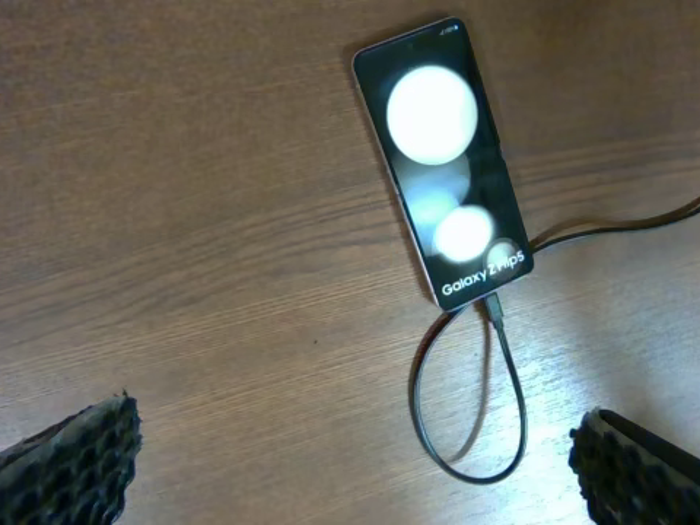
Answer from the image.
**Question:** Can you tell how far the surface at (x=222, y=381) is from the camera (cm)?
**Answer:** 29

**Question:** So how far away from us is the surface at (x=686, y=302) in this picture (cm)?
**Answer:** 36

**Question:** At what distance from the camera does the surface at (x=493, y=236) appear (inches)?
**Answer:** 12

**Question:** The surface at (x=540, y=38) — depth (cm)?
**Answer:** 29

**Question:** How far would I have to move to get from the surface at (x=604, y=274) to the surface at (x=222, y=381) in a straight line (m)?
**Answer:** 0.27

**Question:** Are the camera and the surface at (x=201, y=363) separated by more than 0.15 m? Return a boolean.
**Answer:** true

